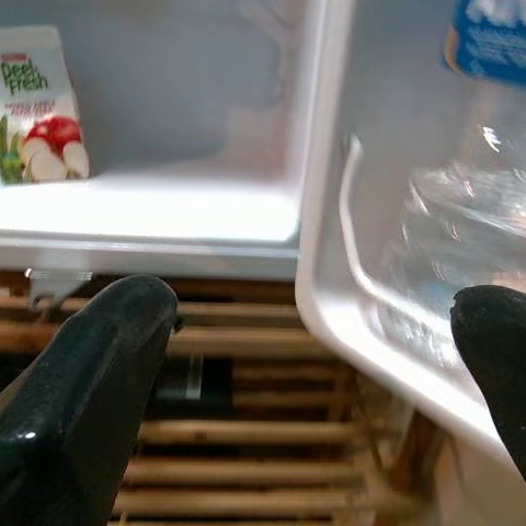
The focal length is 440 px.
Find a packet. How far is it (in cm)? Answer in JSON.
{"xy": [30, 106], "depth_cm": 35.8}
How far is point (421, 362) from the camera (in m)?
0.152
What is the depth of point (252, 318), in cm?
29.5
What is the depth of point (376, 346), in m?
0.163
